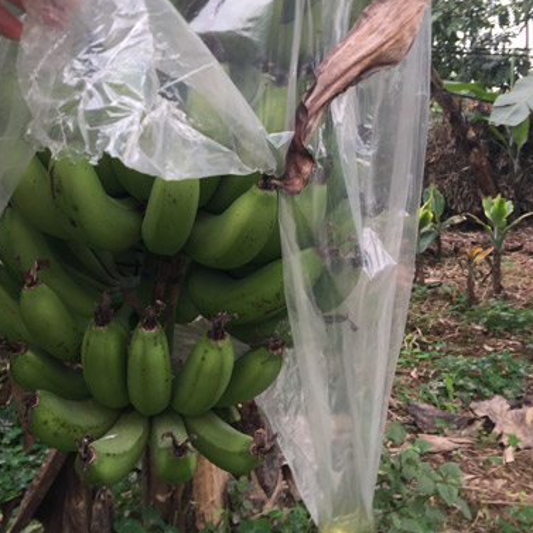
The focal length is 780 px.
Prompt: Report the depth value at the banana bunch at (132, 306). Measure in centimetres.
Response: About 83.5 centimeters from the camera.

Prompt: Tell me whether the spot at (96, 265) is closer to the camera than the spot at (211, 30).
Response: no

Prompt: What's the camera's distance to the green banana at (249, 289)? Measure in centimetres.
Response: About 82.9 centimeters.

Prompt: Estimate the camera's range to the spot at (136, 274). Measure in centimetres.
Response: Maybe 90.1 centimeters.

Prompt: Can you tell how far the spot at (284, 3) is from the camera? Measure in centimetres.
Response: Maybe 76.6 centimeters.

Prompt: How far apart, point to point, are the banana bunch at (132, 306) and the green banana at (249, 289)? Measure in centimetres.
Response: Around 12.7 centimeters, point to point.

